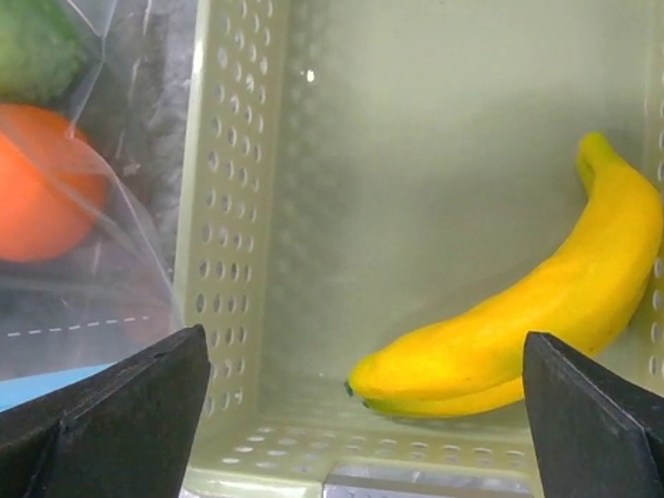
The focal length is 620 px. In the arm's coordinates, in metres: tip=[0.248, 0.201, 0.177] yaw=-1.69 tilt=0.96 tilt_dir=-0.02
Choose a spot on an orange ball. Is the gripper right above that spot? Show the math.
Orange ball: at (22, 173)
Spot straight below the gripper: (415, 333)
Gap right in the picture ≈ -0.176 m
Gap up in the picture ≈ 0.072 m
Picture right, in the arm's axes = (cos(yaw), sin(yaw)) = (cos(-1.69), sin(-1.69)) = (-0.119, -0.993)
Picture up, in the arm's axes = (-sin(yaw), cos(yaw)) = (0.993, -0.119)
Move = gap right × picture right + gap up × picture up = -0.176 × (-0.119, -0.993) + 0.072 × (0.993, -0.119) = (0.092, 0.166) m
Target = tip + move = (0.248, 0.201) + (0.092, 0.166) = (0.340, 0.367) m
Distance to move = √(0.092² + 0.166²) = 0.190 m
Lined up (within 0.02 m)? 0.190 ≥ 0.02, so no
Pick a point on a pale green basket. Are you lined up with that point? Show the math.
Pale green basket: at (417, 56)
Spot straight below the gripper: (415, 333)
Gap right in the picture ≈ -0.004 m
Gap up in the picture ≈ 0.143 m
Picture right, in the arm's axes = (cos(yaw), sin(yaw)) = (cos(-1.69), sin(-1.69)) = (-0.119, -0.993)
Picture up, in the arm's axes = (-sin(yaw), cos(yaw)) = (0.993, -0.119)
Move = gap right × picture right + gap up × picture up = -0.004 × (-0.119, -0.993) + 0.143 × (0.993, -0.119) = (0.142, -0.013) m
Target = tip + move = (0.248, 0.201) + (0.142, -0.013) = (0.390, 0.188) m
Distance to move = √(0.142² + (-0.013)²) = 0.143 m
Lined up (within 0.02 m)? 0.143 ≥ 0.02, so no
